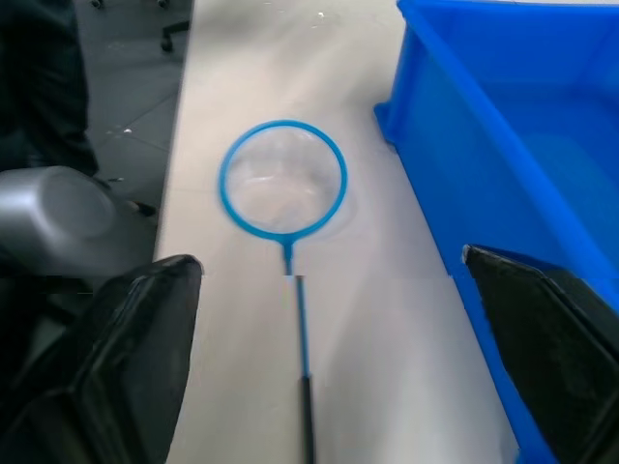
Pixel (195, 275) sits 94 mm from the camera.
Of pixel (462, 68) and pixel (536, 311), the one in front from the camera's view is pixel (536, 311).
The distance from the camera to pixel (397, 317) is 180 mm.
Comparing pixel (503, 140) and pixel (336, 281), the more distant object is pixel (336, 281).
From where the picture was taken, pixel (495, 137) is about 145 mm away.
